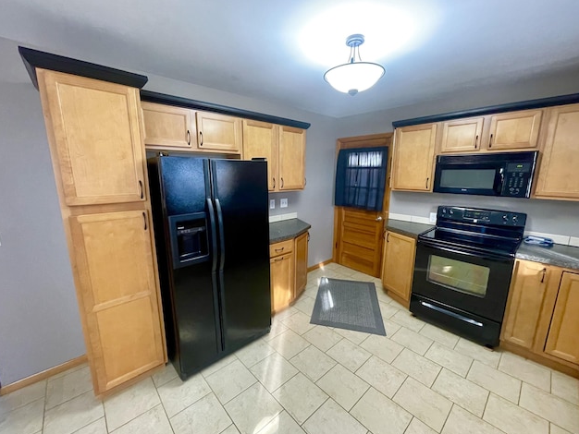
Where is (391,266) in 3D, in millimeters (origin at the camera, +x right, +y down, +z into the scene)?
(1287, 622, 2934)

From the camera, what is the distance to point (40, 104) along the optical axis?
65.9 inches

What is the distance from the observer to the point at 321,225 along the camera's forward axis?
12.9 ft

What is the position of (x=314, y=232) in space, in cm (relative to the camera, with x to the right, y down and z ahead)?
(42, 25, 382)

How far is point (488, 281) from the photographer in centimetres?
211

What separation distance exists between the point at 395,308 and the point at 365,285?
1.94ft

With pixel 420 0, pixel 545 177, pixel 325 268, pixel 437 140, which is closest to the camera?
pixel 420 0

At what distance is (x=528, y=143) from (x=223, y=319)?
3.11 meters

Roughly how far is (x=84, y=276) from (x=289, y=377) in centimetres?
165

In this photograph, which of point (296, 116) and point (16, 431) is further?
point (296, 116)

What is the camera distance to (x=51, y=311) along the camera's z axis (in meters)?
1.84

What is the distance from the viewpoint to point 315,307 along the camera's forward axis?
2.85 m

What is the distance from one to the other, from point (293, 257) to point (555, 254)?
234 centimetres

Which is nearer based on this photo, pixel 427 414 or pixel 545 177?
pixel 427 414

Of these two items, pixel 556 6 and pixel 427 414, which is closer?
pixel 556 6

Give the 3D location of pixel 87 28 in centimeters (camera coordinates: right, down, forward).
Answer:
(-126, -118, 147)

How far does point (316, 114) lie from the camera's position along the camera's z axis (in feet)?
11.5

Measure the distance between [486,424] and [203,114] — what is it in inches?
123

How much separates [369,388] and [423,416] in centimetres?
36

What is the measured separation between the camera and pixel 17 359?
69.4 inches

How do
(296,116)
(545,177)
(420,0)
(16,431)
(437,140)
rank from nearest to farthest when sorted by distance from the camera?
(420,0) < (16,431) < (545,177) < (437,140) < (296,116)

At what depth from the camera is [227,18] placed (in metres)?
1.37

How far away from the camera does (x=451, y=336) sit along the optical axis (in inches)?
92.6
